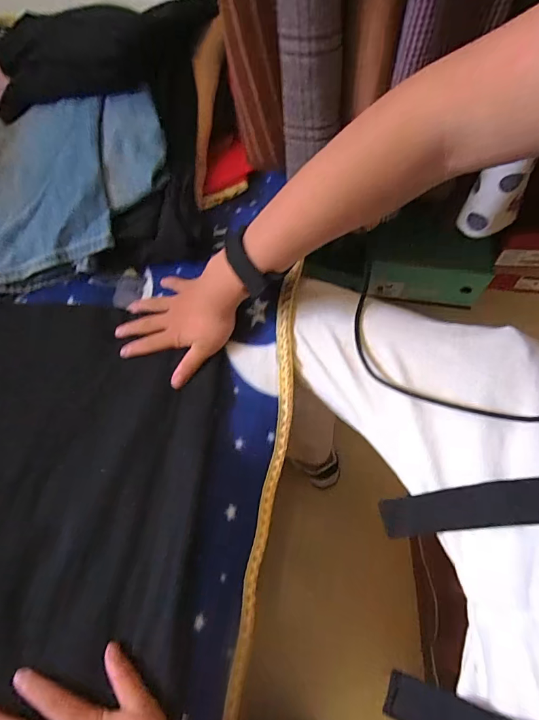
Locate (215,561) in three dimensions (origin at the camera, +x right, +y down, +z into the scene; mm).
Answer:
(-56, 207, 405)

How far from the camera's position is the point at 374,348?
1.280 feet

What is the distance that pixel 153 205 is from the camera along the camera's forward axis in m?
0.49

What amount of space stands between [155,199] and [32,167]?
0.18 meters

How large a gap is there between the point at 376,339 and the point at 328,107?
24.7 centimetres

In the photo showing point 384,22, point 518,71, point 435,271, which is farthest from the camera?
point 435,271

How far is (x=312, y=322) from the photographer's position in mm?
423

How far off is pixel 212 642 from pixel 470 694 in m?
0.21

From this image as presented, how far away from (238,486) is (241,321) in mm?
185

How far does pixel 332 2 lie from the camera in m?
0.35

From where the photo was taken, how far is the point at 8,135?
553mm

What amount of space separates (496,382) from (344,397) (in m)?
0.14

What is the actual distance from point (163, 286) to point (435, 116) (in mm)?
371

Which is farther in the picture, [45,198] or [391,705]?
[45,198]

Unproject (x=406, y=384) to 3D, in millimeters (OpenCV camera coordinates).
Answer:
(121, 22, 364)

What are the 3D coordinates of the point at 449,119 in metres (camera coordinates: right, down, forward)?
(0.101, -0.136, 0.233)

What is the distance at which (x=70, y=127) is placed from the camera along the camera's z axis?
50.0 cm

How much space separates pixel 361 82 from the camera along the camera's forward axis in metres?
0.47

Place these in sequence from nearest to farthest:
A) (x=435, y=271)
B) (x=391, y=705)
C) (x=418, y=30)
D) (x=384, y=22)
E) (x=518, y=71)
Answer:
(x=518, y=71) → (x=391, y=705) → (x=418, y=30) → (x=384, y=22) → (x=435, y=271)

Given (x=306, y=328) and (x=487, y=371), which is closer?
(x=487, y=371)

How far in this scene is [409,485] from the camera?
14.27 inches

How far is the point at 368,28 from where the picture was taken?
16.43 inches

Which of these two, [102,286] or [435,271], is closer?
[102,286]
